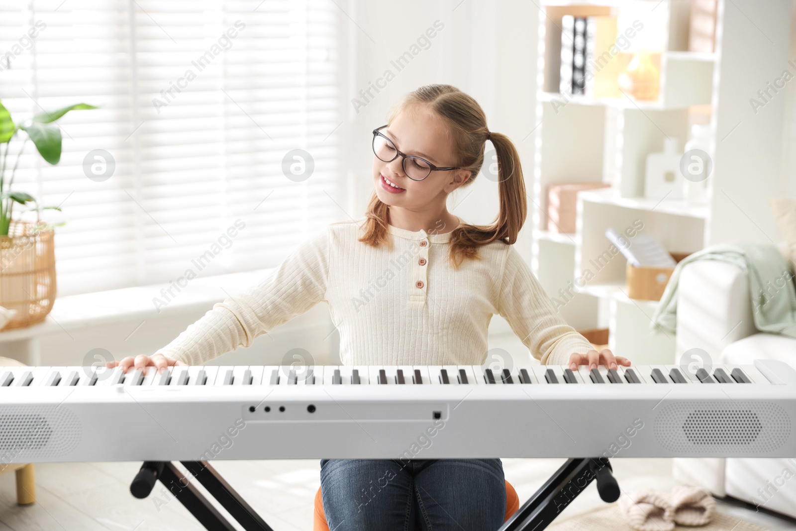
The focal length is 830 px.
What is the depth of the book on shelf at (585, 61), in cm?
328.3
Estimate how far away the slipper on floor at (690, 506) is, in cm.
219.7
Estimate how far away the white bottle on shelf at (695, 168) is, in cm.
295.3
